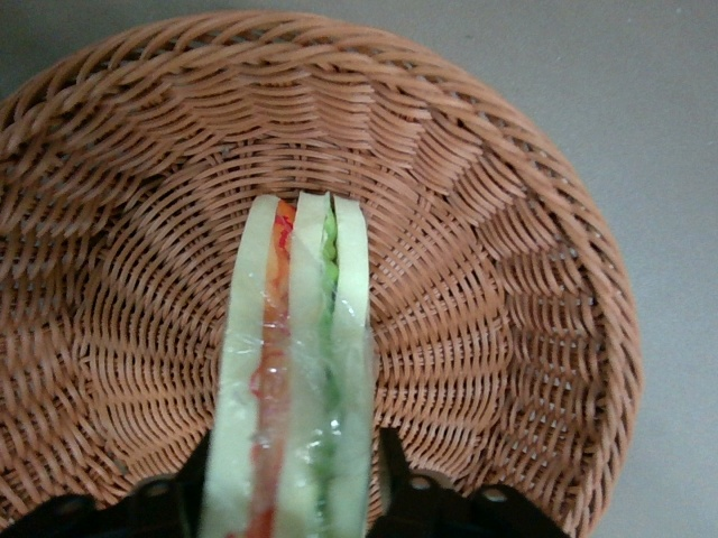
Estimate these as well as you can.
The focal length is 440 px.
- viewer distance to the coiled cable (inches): Coiled cable not visible
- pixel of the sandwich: x=294, y=381
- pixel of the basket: x=505, y=280
